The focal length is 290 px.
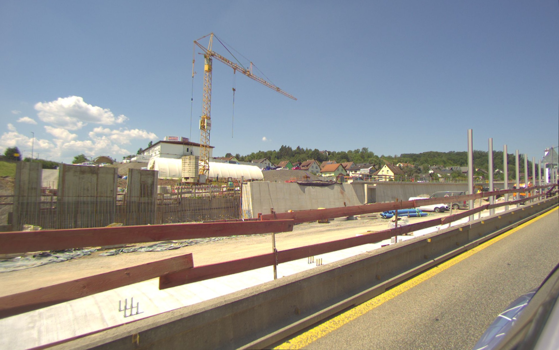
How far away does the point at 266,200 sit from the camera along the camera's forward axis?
112 feet

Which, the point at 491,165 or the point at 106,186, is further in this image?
the point at 106,186

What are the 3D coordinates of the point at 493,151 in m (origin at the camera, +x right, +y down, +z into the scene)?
(16.39, -1.44, 21.73)

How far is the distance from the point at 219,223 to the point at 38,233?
13.7 metres

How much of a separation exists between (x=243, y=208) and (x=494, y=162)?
2423 cm

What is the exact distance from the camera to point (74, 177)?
23707 millimetres

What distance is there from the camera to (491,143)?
2176 centimetres

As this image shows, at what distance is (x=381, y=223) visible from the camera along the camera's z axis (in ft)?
80.3

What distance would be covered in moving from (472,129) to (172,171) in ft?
172

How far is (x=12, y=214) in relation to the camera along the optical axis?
21.2 meters

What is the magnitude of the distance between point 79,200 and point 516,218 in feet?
91.8

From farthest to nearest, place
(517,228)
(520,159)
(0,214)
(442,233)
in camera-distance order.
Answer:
(520,159) → (0,214) → (442,233) → (517,228)

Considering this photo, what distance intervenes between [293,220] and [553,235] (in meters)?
20.0

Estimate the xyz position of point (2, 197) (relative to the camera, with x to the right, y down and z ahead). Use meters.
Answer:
(-23.55, 2.13, 24.92)

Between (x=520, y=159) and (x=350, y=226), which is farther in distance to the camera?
(x=520, y=159)

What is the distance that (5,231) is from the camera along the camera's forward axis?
21.0 metres

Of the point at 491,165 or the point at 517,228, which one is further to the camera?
the point at 491,165

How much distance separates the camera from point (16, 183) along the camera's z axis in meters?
21.4

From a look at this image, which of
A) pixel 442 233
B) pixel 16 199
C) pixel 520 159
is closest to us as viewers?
pixel 442 233

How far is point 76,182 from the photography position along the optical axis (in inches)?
938

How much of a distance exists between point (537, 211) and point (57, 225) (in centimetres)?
2980

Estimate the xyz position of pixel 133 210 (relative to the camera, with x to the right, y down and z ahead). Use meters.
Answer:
(-13.07, 3.41, 26.49)

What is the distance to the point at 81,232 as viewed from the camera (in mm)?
21226
